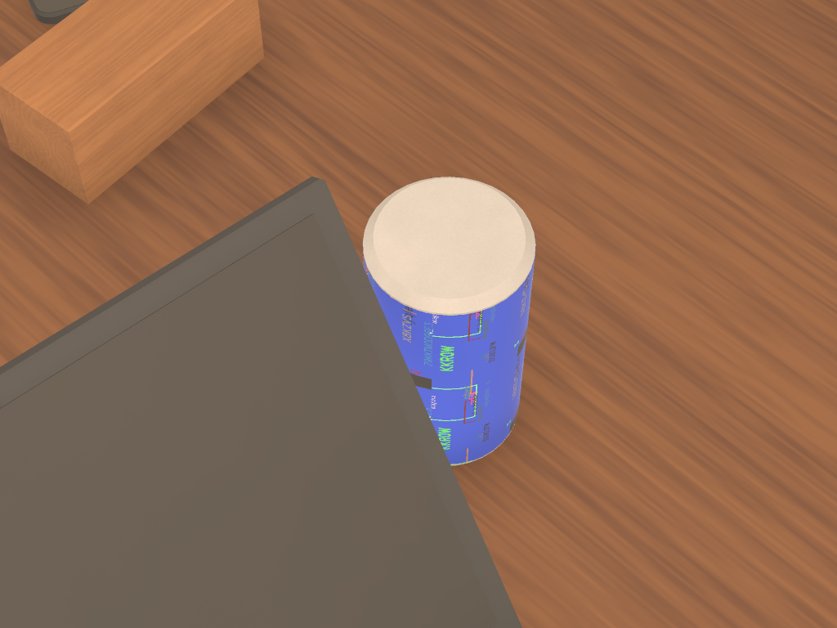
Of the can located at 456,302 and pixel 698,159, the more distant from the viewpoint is pixel 698,159.
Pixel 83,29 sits 75 cm from the camera.
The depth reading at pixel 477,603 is 60 cm.
